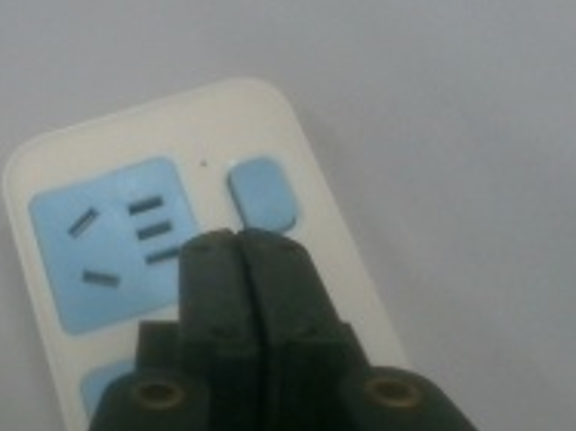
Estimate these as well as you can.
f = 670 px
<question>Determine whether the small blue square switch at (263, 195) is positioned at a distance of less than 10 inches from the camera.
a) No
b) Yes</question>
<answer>b</answer>
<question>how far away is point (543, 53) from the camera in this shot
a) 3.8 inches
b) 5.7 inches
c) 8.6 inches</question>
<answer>c</answer>
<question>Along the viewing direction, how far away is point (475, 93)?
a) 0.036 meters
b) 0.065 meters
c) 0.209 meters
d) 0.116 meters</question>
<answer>c</answer>
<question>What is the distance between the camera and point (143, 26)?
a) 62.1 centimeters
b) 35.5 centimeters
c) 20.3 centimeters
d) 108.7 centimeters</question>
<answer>c</answer>
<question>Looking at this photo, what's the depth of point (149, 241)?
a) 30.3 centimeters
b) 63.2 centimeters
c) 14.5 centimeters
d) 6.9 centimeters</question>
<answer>c</answer>
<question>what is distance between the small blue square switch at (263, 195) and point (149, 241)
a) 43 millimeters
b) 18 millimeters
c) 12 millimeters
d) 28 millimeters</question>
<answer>d</answer>
